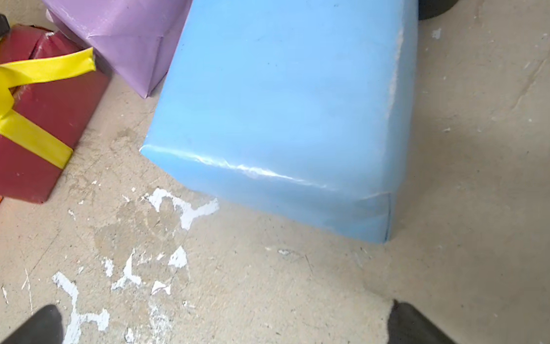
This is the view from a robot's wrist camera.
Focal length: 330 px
Operator: State how much farther from the camera the spot at pixel (x=207, y=294) is than the spot at pixel (x=346, y=194).
Robot: 3.2in
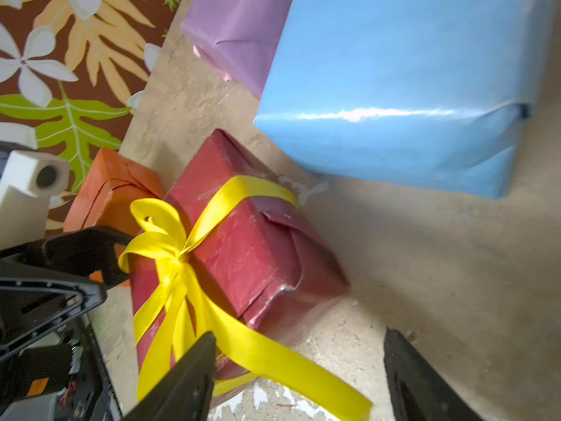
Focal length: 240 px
Operator: State how much farther from the camera the spot at pixel (x=405, y=281) is than the spot at pixel (x=299, y=285).
Robot: 1.2in
